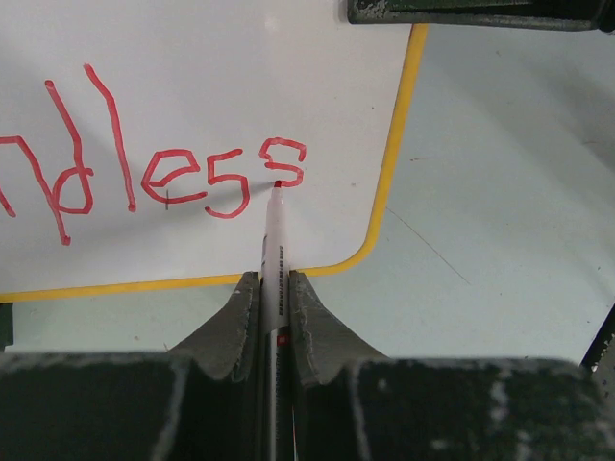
Depth estimate for the point at (28, 48), please. Use centimetres. No need to be exact. Leave out the unit.
13
Which is the closer of the two, the point at (79, 331) or the point at (521, 162)?
point at (79, 331)
What is the depth value of the point at (266, 148)? Use centimetres. No need to be exact. Leave out the unit.
18
Compared with the point at (584, 363), is the point at (181, 85) closer to the camera? (Y/N)
Y
Depth to the point at (542, 184), please. Use centimetres. No need to be exact. Leave out the unit.
30
